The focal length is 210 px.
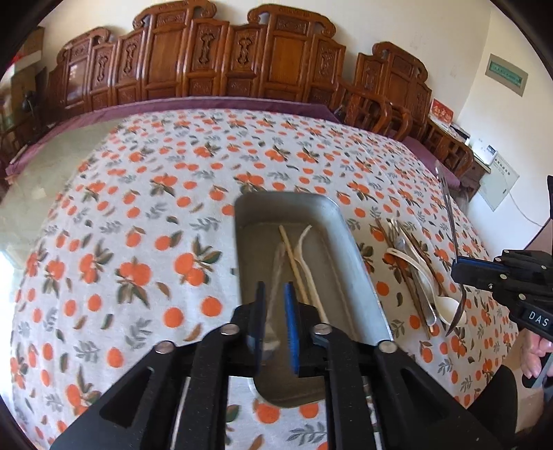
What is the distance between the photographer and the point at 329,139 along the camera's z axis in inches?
20.05

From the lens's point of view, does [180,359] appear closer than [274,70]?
Yes

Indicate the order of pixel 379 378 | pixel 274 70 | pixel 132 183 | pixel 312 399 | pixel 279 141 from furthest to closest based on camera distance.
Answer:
pixel 274 70 > pixel 279 141 > pixel 132 183 > pixel 312 399 > pixel 379 378

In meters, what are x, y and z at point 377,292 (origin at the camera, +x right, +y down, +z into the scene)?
(0.128, 0.072, 0.241)

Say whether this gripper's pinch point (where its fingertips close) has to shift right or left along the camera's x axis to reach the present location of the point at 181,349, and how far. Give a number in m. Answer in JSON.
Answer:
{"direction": "left", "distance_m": 0.037}

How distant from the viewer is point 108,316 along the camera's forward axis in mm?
159

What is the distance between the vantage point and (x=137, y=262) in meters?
0.207

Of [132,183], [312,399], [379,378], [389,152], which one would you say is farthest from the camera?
[389,152]

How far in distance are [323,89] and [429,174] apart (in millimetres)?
872

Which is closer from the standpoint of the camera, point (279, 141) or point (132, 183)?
point (132, 183)

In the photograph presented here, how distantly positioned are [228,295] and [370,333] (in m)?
0.149

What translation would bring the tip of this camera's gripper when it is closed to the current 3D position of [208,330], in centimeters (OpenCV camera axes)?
(-6.4, 5.5, 5.0)

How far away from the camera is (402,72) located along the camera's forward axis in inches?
37.84

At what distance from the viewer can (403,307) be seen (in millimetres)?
232

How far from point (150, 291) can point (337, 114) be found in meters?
1.239

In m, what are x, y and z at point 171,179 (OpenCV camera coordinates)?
(-0.168, -0.091, 0.305)

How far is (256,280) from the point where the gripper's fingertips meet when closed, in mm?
96

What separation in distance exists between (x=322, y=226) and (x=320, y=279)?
7.2 centimetres

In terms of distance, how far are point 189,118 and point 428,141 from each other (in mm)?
1619

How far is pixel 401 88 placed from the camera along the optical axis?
1.042 metres

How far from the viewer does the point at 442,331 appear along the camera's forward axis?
21.3 cm

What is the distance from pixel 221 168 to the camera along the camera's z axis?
342 mm

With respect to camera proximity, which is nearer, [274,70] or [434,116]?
[274,70]

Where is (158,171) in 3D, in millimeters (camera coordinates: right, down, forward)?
(-201, -109, 313)

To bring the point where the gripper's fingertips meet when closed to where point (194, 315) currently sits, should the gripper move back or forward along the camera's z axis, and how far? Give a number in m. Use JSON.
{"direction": "forward", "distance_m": 0.056}

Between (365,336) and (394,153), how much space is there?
23.86 inches

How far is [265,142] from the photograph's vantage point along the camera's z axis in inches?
16.94
